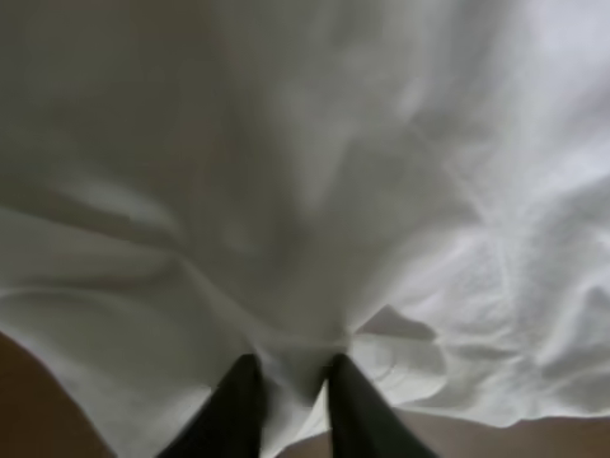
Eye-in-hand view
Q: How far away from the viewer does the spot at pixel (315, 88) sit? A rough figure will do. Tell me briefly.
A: It's about 88 mm away.
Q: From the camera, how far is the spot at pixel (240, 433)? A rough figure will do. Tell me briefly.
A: Depth: 74 mm.
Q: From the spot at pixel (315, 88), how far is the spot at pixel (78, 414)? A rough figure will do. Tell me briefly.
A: 122 mm or so.
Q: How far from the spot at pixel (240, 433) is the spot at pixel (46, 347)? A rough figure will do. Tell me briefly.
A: Somewhere around 66 mm.
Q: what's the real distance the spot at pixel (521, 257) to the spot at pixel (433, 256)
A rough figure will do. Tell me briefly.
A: It's about 29 mm.
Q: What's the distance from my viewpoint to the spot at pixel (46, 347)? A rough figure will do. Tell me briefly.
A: That's 107 mm.
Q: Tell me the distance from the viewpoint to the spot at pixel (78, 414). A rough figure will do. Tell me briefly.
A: Maybe 128 mm.
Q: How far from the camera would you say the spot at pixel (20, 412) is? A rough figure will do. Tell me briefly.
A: The camera is 124 mm from the spot at pixel (20, 412).
